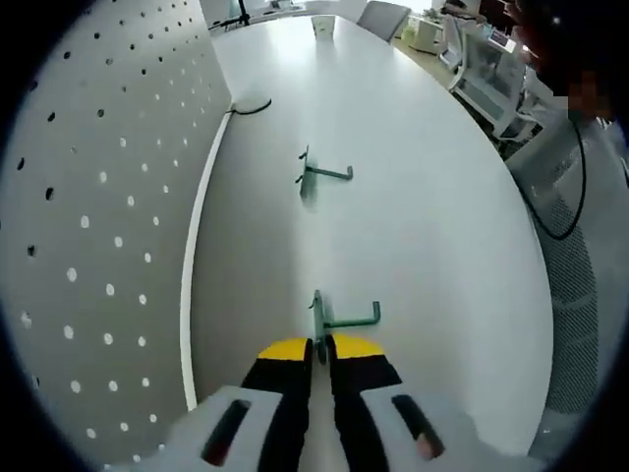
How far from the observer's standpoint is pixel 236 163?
18.5cm

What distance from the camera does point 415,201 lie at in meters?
0.16

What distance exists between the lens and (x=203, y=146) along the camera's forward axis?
0.556ft

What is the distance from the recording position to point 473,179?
0.537 ft

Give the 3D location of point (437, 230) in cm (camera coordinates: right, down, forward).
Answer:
(9.5, -0.8, 14.5)

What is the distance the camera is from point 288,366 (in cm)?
7.4

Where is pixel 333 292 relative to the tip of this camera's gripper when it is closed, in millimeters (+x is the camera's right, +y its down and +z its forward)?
(13, -16, 10)

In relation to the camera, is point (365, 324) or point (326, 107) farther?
point (326, 107)

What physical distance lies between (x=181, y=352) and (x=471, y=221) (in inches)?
10.10

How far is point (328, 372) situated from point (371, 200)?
0.13 meters

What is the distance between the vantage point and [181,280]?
0.13 metres

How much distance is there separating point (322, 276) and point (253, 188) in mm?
97

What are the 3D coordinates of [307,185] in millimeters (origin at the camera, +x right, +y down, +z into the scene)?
(-9, -45, 168)

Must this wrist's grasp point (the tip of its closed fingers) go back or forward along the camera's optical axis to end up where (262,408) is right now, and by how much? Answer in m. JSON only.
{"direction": "back", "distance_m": 0.077}

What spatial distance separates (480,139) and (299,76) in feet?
0.95

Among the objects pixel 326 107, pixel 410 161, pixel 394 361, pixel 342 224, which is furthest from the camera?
pixel 326 107

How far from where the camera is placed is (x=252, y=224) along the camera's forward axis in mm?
157

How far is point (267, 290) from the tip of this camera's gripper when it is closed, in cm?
3.8

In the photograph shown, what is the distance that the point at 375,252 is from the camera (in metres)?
0.14

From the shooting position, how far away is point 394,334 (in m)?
0.12

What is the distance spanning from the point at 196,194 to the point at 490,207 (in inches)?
11.02

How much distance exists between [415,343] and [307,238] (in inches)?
4.21

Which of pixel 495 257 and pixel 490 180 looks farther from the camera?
pixel 490 180

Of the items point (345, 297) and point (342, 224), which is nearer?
point (345, 297)

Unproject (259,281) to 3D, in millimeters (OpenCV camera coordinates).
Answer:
(-40, 29, 139)

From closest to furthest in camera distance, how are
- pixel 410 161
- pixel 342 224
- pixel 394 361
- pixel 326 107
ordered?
pixel 394 361, pixel 342 224, pixel 410 161, pixel 326 107

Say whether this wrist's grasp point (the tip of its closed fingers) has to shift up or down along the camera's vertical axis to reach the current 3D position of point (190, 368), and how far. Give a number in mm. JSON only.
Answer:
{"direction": "down", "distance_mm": 45}
